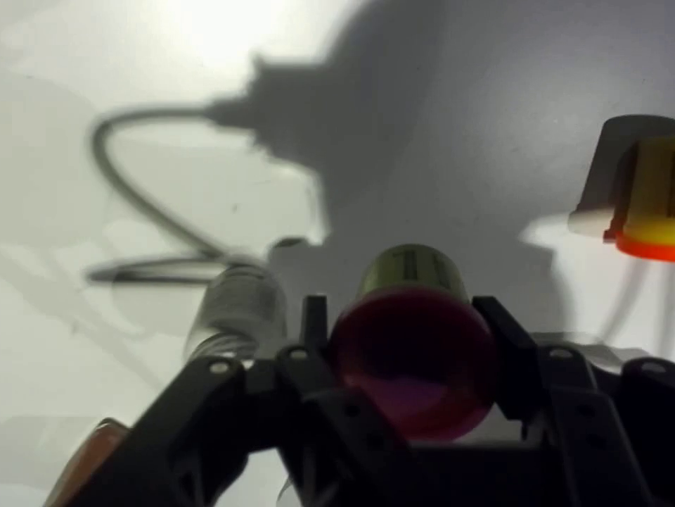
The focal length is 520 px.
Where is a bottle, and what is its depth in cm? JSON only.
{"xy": [237, 332], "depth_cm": 21.7}
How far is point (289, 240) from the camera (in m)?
0.273
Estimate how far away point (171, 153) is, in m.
0.256
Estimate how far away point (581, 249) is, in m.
0.279
